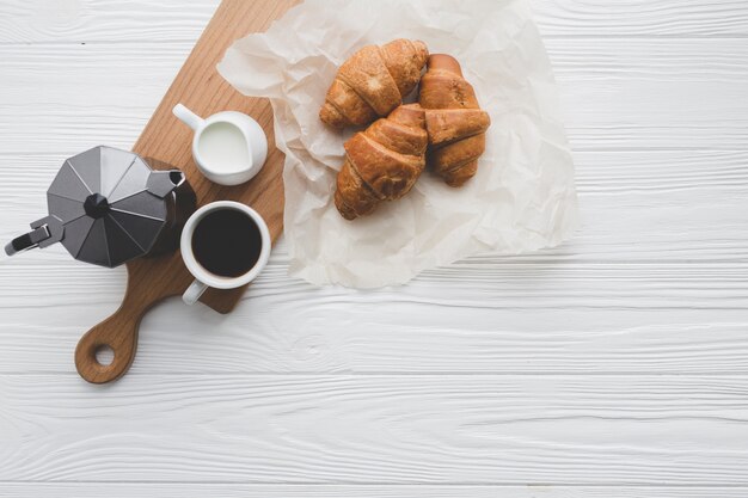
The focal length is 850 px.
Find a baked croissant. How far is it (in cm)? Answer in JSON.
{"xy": [452, 121], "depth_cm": 80.9}
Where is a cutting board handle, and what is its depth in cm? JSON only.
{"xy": [112, 339], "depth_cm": 86.2}
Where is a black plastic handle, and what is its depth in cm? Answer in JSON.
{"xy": [28, 240], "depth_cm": 70.5}
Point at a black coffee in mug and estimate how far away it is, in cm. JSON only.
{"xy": [227, 243], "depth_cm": 80.1}
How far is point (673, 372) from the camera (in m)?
0.892
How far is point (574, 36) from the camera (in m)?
0.884
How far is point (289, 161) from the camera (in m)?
0.834
